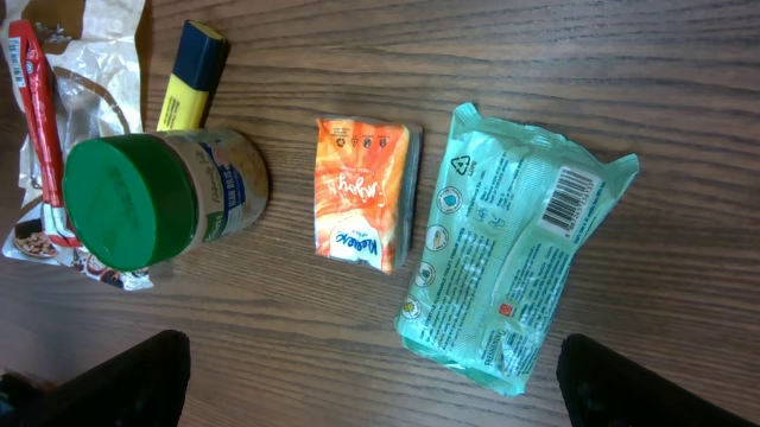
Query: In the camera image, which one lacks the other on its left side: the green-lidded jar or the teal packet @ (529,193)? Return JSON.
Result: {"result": "the green-lidded jar"}
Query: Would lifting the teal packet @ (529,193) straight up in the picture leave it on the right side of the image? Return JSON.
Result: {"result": "yes"}
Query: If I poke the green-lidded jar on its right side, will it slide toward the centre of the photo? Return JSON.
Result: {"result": "no"}
